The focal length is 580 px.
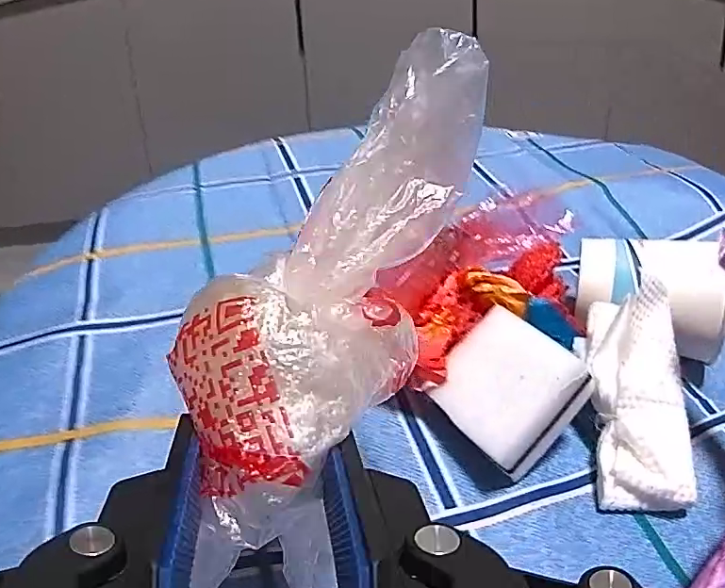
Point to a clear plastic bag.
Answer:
[336,311]

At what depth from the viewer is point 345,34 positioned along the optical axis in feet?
4.32

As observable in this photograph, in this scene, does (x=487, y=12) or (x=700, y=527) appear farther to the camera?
(x=487, y=12)

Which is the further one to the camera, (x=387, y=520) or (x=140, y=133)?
(x=140, y=133)

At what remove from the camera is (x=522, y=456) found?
0.23 metres

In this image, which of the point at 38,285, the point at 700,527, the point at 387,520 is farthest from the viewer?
the point at 38,285

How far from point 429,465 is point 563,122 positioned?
4.848 feet

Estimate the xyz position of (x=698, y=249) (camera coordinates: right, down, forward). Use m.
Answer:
(0.186, -0.023, 0.281)

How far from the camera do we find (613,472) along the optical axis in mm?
228

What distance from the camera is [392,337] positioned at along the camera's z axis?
13.1 cm

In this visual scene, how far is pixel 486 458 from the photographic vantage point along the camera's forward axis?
248 millimetres

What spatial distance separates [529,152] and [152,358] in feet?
1.25

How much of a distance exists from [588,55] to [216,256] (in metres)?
1.40

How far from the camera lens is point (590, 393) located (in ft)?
0.78

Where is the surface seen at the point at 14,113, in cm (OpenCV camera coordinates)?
(-91.4, -49.3, 130.4)

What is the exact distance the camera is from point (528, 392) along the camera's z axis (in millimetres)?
230

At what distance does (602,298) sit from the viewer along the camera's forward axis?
0.29 metres

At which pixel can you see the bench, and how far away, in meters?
[90, 349], 0.288 meters

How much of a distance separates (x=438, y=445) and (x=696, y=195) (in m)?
0.33
